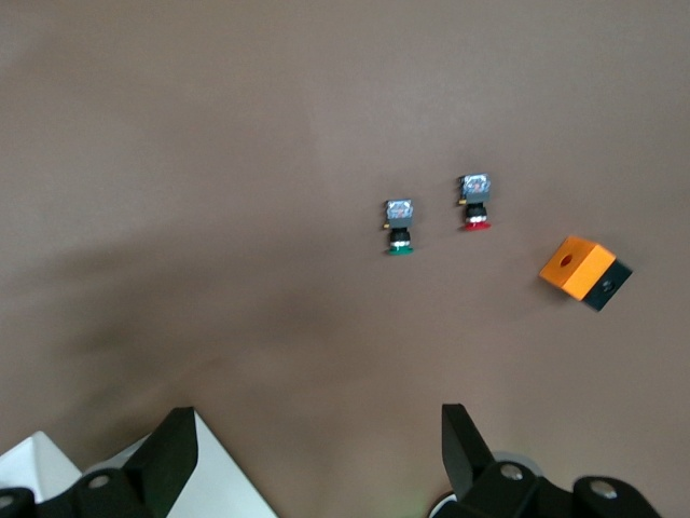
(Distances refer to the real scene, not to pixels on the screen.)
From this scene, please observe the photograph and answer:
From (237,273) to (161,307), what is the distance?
13.4 cm

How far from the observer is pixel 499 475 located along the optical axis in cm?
10.4

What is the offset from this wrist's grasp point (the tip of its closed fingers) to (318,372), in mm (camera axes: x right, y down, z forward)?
(-35, 119, 502)

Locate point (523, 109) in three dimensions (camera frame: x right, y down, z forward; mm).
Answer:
(245, -210, 577)

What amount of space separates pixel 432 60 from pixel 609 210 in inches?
13.21

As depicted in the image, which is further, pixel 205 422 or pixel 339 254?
pixel 205 422

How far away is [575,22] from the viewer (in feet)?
1.81

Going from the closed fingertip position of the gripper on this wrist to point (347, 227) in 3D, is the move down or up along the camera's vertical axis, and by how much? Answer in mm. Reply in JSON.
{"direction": "up", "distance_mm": 109}

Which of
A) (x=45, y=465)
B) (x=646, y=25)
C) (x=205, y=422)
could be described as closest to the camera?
(x=45, y=465)

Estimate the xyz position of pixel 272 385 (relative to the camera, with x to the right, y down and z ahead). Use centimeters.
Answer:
(-12.1, 20.1, 67.1)

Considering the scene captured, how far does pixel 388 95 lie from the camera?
0.57m

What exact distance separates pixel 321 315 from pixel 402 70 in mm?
371

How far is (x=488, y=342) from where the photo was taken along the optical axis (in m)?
0.65

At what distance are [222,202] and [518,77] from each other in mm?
451

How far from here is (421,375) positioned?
2.185 feet

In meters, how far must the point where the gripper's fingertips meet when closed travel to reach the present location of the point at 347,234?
0.46

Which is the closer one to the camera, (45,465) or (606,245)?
(45,465)

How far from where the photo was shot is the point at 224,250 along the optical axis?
2.051ft

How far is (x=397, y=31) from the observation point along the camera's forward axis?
557mm

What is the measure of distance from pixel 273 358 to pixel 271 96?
39.2 cm

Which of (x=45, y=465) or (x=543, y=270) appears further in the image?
(x=543, y=270)

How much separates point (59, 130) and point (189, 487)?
0.54 meters

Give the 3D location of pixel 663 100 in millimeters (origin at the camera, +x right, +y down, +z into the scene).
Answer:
(436, -220, 570)

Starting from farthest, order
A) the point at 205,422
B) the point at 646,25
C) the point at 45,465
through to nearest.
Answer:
the point at 205,422
the point at 646,25
the point at 45,465

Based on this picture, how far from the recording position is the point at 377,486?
71.2cm

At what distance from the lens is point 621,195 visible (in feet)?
1.97

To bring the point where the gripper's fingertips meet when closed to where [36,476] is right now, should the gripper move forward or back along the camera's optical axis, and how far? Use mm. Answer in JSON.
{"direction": "forward", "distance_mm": 268}
